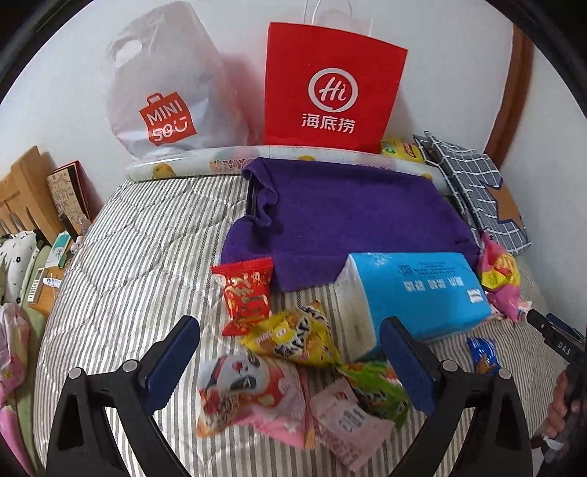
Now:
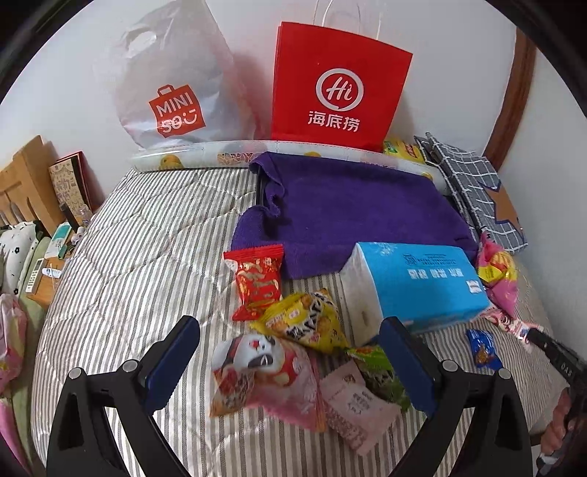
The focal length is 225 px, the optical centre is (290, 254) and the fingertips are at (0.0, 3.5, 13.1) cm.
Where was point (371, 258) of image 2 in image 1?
[365, 270]
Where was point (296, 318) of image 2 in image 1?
[284, 337]
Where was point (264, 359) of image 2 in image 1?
[247, 382]
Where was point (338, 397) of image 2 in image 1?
[329, 414]
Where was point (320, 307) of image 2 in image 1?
[308, 325]
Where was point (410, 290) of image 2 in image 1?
[405, 303]
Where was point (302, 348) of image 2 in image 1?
[292, 365]
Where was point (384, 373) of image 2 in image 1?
[376, 392]
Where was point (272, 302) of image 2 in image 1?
[261, 318]
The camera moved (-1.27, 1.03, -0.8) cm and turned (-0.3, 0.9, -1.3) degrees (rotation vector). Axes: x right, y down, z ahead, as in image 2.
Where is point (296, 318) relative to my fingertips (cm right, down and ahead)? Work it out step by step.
Same point in image 1: (284, 337)
Lens distortion: small
With the camera's turn undone = (284, 337) rotated by (0.3, -0.9, 1.3) degrees = (279, 336)
Disparity in y = 336 - 318 = 18 px
Pixels from centre = 336 - 254 = 82 px
Depth = (focal length × move down - pixels from centre × move ahead) / disparity = (225 × 1.03 - 82 × (-0.8)) / 18 = (231.75 - (-65.6)) / 18 = 297.35 / 18 = 16.5 cm
Right of the camera ≈ 0.5 cm
Down from the camera ≈ 4.9 cm
Offset = (right, down, depth) - fingertips = (0.5, 4.9, 16.5) - (0.0, 3.5, 13.1) = (0.5, 1.4, 3.4) cm
Is that point where the fingertips would close? no
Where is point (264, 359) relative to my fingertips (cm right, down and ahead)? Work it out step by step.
Same point in image 1: (247, 382)
Lens distortion: too large to triangulate
Estimated depth ≈ 11.9 cm
Right of the camera ≈ -1.5 cm
Down from the camera ≈ 6.1 cm
Offset = (right, down, depth) - fingertips = (-1.5, 6.1, 11.9) - (0.0, 3.5, 13.1) = (-1.5, 2.6, -1.2) cm
Is that point where the fingertips would close? no
